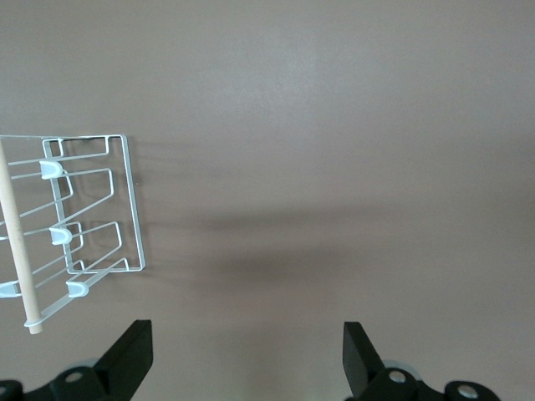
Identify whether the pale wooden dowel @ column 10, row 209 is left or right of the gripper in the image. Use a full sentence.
Relative to the end effector, the pale wooden dowel @ column 10, row 209 falls on the left.
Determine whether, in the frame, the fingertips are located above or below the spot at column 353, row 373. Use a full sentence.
In the frame, the fingertips are above the spot at column 353, row 373.
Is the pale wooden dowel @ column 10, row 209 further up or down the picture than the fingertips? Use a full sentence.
In the picture, the pale wooden dowel @ column 10, row 209 appears further up.
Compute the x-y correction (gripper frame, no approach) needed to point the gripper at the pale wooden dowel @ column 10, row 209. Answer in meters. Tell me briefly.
Move 0.29 m left and 0.04 m up.
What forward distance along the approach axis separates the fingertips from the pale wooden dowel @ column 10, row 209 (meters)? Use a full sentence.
The fingertips would come level with the pale wooden dowel @ column 10, row 209 after a forward move of 0.21 m.
